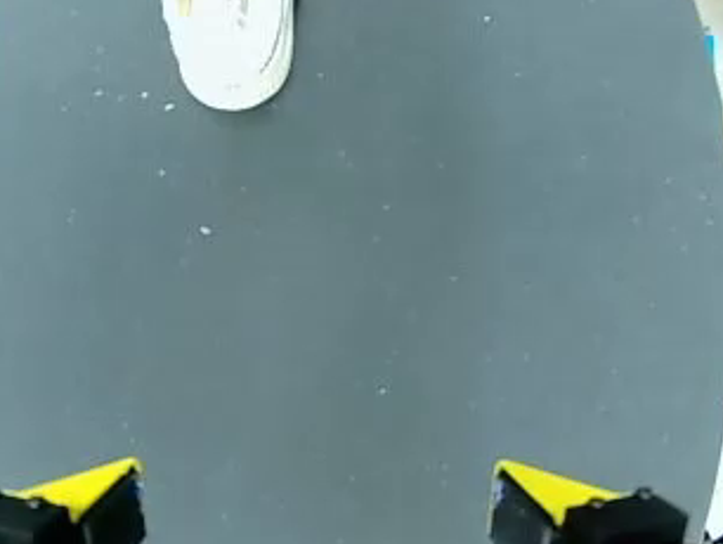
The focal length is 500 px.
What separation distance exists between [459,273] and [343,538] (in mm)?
208

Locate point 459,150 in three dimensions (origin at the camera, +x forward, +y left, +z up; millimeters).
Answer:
(339, -70, 85)

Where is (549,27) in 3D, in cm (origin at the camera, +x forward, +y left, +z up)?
(34.9, -15.7, 19.7)

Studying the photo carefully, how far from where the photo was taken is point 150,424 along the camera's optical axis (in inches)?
12.48

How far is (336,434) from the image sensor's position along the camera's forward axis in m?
0.33

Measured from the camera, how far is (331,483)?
0.33 m

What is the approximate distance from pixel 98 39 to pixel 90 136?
8.4 centimetres

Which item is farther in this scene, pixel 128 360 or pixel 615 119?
pixel 615 119

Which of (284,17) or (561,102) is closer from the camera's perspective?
(284,17)

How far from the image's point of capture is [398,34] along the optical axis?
1.108 ft

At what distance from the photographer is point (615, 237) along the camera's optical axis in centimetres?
34.7

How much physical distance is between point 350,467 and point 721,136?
0.43 m

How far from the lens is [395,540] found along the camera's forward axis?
328 mm

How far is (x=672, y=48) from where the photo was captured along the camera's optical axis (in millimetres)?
360

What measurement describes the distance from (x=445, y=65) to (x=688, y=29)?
27.4 centimetres

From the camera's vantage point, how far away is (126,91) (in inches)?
12.66

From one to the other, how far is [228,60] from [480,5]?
0.20 m

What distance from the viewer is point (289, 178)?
32.9 centimetres

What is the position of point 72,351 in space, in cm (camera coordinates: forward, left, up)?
(31.4, 20.9, -5.8)

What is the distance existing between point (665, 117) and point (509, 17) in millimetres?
159
